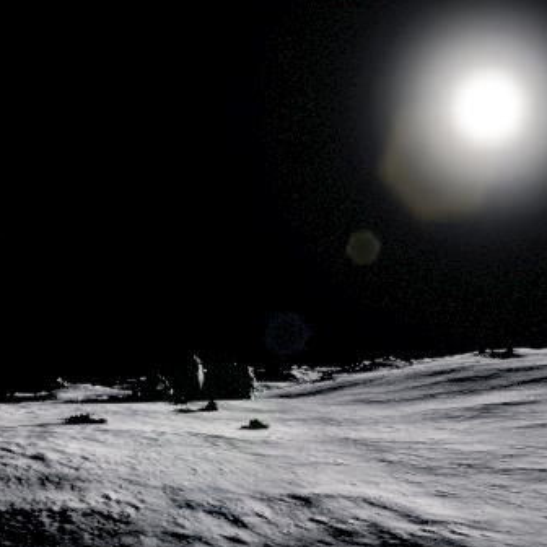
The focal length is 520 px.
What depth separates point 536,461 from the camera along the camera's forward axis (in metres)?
24.6

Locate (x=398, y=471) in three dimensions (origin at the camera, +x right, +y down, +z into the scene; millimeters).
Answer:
(6059, 9618, 24048)

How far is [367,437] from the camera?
36880 millimetres

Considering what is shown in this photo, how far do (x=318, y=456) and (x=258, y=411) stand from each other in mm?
41928

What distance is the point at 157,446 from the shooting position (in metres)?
28.0

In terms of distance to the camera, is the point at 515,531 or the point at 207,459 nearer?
the point at 515,531

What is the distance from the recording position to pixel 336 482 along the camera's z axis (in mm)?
21600

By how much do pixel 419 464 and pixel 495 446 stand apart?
287 inches

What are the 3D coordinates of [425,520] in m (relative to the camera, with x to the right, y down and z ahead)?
(5.26, 8.54, 17.03)

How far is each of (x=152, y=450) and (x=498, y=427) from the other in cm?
2625

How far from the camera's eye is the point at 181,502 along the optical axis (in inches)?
741

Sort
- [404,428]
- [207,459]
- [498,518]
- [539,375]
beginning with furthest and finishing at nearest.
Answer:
[539,375] → [404,428] → [207,459] → [498,518]

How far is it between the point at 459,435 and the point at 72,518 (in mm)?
27373

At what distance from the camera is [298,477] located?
22299mm

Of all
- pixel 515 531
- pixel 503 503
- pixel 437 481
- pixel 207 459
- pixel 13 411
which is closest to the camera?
pixel 515 531

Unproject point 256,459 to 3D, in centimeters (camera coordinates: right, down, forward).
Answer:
(-68, 949, 2594)

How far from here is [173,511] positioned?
1789 cm

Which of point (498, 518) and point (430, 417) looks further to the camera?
point (430, 417)

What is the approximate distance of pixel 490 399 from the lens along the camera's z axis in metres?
59.6

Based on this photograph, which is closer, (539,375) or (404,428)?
(404,428)

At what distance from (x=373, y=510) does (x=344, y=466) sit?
270 inches

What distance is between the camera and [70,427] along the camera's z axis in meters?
36.1

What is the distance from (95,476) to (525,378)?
70.5 metres
